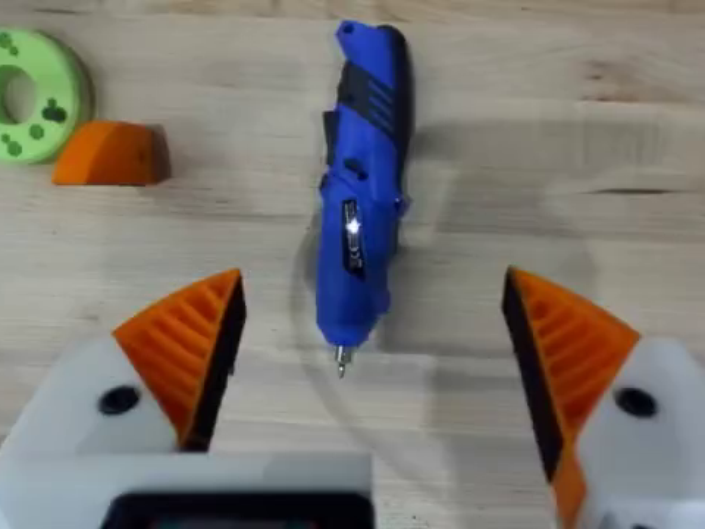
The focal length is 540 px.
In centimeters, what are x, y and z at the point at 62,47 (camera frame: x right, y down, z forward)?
(-19.1, -14.3, 35.5)

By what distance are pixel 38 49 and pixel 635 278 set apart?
1.389 ft

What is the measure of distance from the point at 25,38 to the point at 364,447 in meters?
0.358

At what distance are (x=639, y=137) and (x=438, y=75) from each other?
14.0 cm

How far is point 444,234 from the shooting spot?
36.9 centimetres

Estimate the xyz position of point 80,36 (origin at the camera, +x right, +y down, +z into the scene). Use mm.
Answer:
(-184, -155, 364)

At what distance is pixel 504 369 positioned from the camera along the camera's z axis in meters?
0.380

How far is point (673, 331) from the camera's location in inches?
14.53

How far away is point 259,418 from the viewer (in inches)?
15.61

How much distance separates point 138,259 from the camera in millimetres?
384

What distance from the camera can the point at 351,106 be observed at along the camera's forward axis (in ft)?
1.071

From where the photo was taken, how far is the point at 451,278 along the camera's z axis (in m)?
0.373

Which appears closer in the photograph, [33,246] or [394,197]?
[394,197]

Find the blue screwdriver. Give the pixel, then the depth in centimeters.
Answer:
(363, 191), 32.7 centimeters

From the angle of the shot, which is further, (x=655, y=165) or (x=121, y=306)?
(x=121, y=306)

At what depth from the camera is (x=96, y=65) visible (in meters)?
0.367

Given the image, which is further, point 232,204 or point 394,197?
point 232,204

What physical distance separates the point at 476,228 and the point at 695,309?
0.529 feet
